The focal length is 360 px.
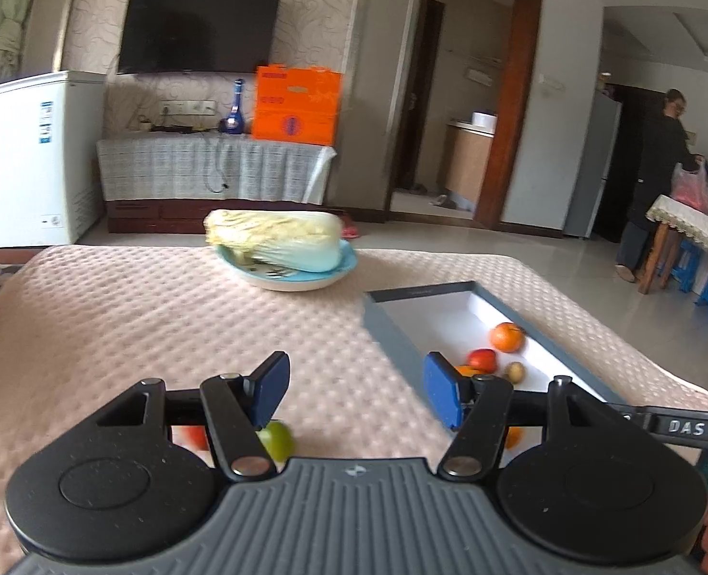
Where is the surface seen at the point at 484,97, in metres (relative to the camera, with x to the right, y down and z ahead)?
(1.435, -2.075, 3.342)

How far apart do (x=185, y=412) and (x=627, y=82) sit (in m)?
5.21

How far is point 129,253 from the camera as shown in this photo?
0.49m

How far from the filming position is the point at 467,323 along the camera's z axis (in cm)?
45.7

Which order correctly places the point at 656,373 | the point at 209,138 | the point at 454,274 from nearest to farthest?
the point at 656,373
the point at 454,274
the point at 209,138

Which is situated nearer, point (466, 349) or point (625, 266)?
point (466, 349)

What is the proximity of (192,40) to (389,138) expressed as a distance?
138.5 centimetres

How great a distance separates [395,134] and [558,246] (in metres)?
1.80

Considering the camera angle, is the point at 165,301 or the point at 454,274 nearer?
the point at 165,301

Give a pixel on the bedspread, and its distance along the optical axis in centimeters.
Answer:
[118, 321], 34.4 centimeters

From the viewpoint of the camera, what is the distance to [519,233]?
2890mm

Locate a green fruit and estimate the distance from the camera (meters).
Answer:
(277, 439), 0.241 meters

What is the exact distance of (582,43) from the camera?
2041 millimetres

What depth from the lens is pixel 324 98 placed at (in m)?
1.55

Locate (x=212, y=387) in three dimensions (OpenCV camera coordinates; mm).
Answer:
(-40, 28, 92)

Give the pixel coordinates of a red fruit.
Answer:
(194, 436)

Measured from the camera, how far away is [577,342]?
449 mm

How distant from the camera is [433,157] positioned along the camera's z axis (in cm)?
357.5

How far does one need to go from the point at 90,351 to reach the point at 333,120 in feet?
5.30

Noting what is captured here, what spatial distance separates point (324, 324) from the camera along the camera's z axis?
1.366 ft
